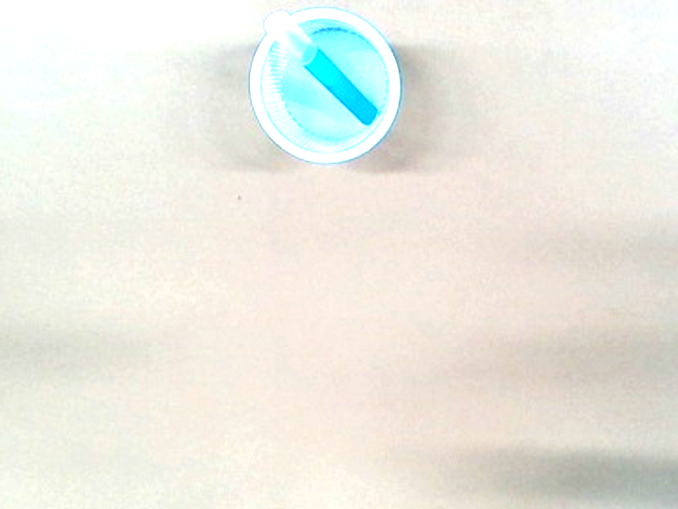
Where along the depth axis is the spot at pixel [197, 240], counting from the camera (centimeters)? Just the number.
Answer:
56.2
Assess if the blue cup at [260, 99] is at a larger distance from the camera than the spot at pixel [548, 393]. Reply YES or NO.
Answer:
NO.
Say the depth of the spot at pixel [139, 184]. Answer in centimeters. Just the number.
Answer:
55.5
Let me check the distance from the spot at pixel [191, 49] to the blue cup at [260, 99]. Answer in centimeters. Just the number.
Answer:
11.6
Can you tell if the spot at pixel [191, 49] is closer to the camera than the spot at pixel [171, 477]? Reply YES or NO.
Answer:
YES.
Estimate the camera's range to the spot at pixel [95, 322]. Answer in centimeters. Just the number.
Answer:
58.4
